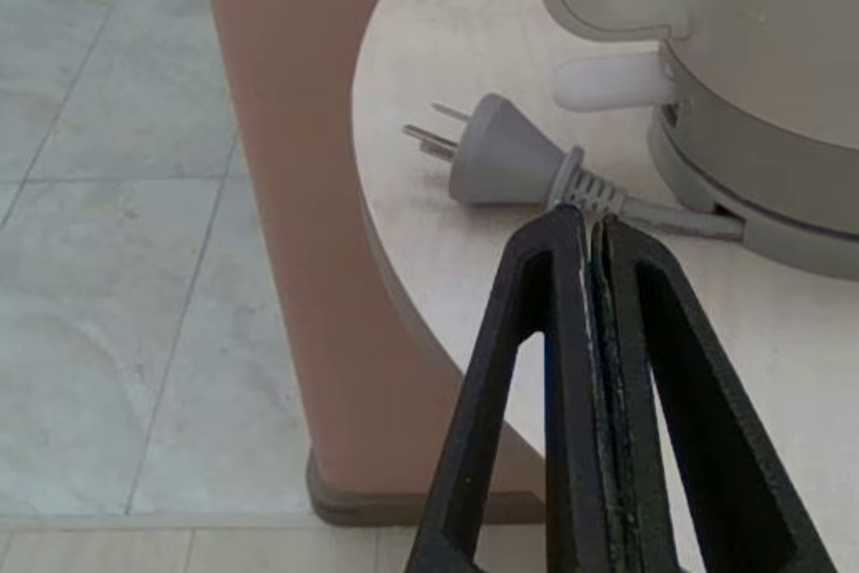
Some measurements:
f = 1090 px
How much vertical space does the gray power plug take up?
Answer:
3.3 cm.
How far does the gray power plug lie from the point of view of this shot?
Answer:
34.1 cm.
